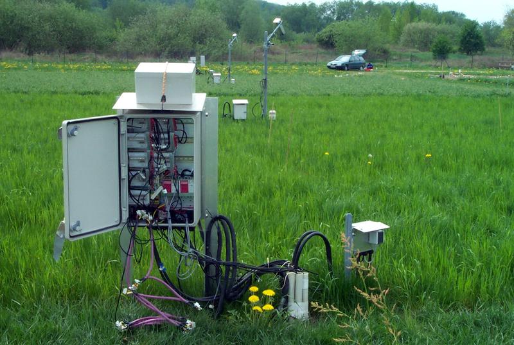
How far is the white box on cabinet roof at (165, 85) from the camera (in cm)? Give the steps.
Opposite edges: (134, 82), (195, 82)
Physical span ≈ 37.5 cm
Span in the image = 195 − 134 = 61 px
Focal length ≈ 590 px
Distance = focal length × physical span / span in the image = 590 × 37.5 / 61 = 362.7 cm
